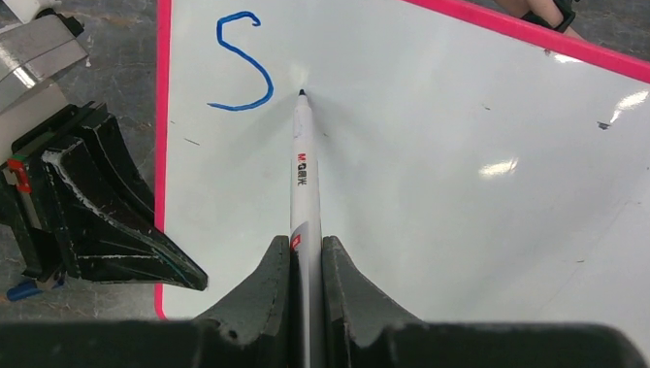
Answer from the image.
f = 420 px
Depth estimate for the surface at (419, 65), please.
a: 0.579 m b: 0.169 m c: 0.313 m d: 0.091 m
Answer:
b
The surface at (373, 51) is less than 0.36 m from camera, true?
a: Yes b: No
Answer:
a
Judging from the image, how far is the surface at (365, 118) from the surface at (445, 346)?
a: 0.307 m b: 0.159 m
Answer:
b
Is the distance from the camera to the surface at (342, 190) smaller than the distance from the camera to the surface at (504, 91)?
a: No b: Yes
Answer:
a
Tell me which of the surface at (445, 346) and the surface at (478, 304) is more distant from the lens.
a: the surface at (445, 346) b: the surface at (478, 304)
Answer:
b
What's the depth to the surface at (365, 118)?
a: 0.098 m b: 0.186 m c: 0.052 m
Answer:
b
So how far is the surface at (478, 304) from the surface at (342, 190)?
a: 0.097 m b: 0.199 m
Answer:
a
